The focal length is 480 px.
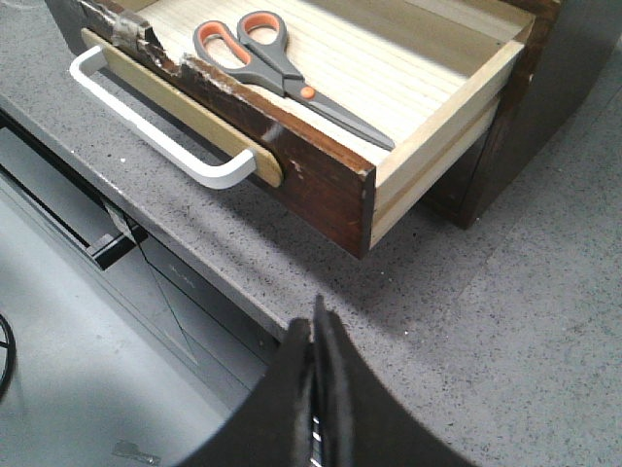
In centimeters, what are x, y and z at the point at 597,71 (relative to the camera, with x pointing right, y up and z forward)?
(28.5, 14.8, 47.5)

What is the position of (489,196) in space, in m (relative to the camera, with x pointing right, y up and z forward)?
(0.155, 0.022, 0.411)

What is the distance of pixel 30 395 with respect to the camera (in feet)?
3.978

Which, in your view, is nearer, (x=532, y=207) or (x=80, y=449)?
(x=532, y=207)

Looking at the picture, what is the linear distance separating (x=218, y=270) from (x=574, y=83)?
34.9 cm

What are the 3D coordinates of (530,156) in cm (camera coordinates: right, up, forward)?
(21.0, 6.2, 45.5)

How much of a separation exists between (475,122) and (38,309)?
139.0cm

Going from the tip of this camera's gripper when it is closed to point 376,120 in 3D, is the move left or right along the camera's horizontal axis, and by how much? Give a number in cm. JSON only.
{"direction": "right", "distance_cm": 4.6}

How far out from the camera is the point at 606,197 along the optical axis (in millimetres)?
449

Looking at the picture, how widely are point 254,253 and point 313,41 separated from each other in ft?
0.604

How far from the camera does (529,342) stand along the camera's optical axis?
0.362m

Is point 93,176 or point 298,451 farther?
point 93,176

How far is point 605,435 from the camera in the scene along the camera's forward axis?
0.322 metres

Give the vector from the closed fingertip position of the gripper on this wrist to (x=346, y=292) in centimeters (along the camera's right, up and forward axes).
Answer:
(2.8, -2.5, 27.2)

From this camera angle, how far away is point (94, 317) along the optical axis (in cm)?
133.3

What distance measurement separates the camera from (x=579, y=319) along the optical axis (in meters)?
0.374

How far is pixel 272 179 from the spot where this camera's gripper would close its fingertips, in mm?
180

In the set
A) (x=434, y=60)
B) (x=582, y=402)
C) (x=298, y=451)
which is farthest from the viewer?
(x=434, y=60)

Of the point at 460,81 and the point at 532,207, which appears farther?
the point at 532,207

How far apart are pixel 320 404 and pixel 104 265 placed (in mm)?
683

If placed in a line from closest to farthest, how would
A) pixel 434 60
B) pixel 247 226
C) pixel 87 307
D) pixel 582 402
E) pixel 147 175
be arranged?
pixel 582 402
pixel 434 60
pixel 247 226
pixel 147 175
pixel 87 307

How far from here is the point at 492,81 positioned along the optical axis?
284 mm

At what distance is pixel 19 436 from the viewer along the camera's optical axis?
115.4cm

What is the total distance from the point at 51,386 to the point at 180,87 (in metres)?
1.196

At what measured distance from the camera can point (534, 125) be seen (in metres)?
0.390

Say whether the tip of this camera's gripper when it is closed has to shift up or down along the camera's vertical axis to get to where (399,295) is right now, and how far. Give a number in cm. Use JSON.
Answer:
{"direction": "down", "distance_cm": 2.7}

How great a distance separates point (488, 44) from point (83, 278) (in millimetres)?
1337
